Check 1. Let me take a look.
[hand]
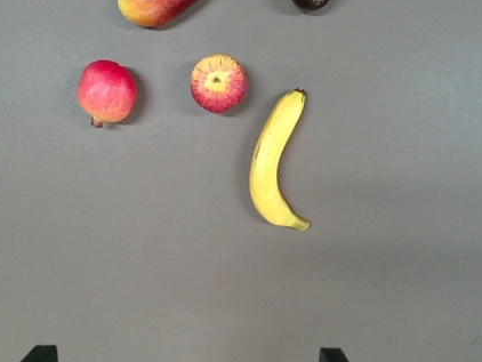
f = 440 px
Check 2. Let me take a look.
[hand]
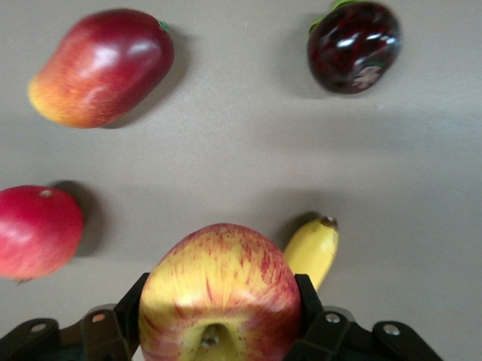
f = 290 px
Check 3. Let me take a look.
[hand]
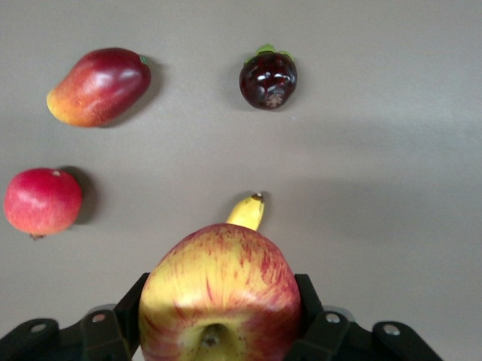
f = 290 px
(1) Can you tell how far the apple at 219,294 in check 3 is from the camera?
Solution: Around 4.3 inches.
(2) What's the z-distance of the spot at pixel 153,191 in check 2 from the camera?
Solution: Roughly 10.7 inches.
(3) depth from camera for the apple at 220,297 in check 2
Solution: Roughly 4.3 inches from the viewpoint.
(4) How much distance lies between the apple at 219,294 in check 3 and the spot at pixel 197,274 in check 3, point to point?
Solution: That's roughly 0.5 inches.
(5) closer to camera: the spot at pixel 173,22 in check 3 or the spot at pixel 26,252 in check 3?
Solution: The spot at pixel 173,22 in check 3, I think.
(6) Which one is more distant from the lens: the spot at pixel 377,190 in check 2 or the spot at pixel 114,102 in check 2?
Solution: I think the spot at pixel 377,190 in check 2.
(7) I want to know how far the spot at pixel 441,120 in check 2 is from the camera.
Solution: The camera is 9.2 inches from the spot at pixel 441,120 in check 2.
